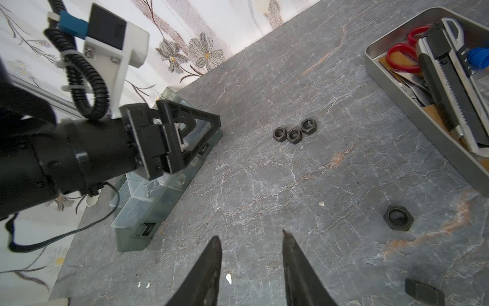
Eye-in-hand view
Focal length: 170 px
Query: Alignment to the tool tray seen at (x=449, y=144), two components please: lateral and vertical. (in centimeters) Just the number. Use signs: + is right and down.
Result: (18.5, -1.7)
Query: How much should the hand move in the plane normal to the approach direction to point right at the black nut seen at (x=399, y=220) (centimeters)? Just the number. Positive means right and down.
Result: (14.9, 5.0)
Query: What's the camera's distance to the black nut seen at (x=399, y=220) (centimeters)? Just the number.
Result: 17.1
